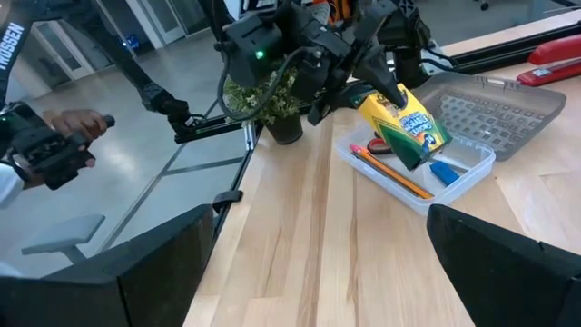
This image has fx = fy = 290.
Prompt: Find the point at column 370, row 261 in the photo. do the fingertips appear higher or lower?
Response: In the photo, the fingertips appear higher than the point at column 370, row 261.

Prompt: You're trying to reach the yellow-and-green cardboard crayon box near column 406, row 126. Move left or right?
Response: In the photo, the yellow-and-green cardboard crayon box near column 406, row 126 is found to the right of the gripper.

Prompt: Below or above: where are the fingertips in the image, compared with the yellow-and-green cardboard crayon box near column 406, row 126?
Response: The fingertips appear below the yellow-and-green cardboard crayon box near column 406, row 126 in the image.

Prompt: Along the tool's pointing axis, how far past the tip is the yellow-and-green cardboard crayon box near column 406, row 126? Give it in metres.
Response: Projected onto the approach axis, the distance from the fingertips to the yellow-and-green cardboard crayon box near column 406, row 126 comes to 0.241 m.

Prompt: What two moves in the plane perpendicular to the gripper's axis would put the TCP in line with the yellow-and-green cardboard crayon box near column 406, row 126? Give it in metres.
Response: The alignment correction needed for the yellow-and-green cardboard crayon box near column 406, row 126 in the tool frame is 0.123 m to the right and 0.023 m down.

